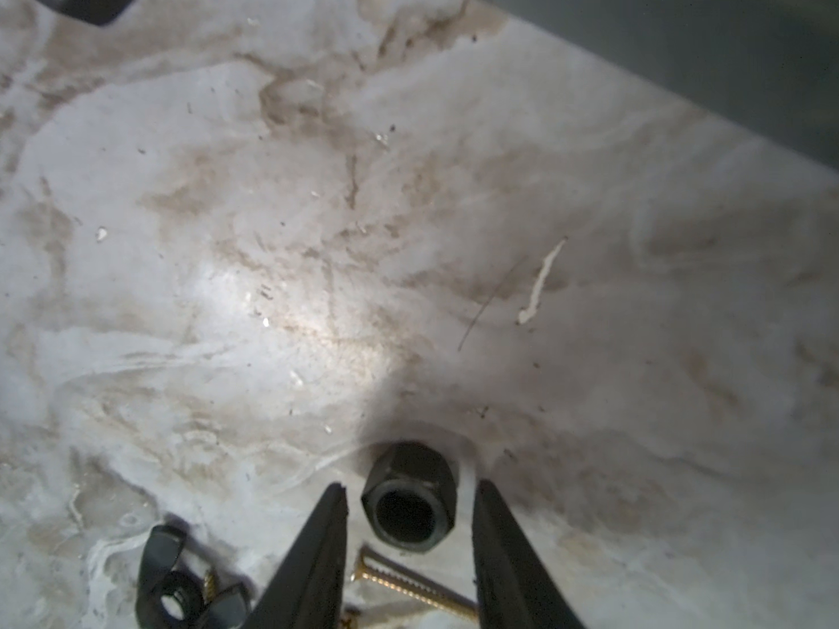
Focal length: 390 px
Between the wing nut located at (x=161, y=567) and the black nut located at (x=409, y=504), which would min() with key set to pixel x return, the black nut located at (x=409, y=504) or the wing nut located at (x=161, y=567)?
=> The wing nut.
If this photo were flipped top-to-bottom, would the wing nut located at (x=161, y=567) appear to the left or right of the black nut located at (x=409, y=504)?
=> Left.
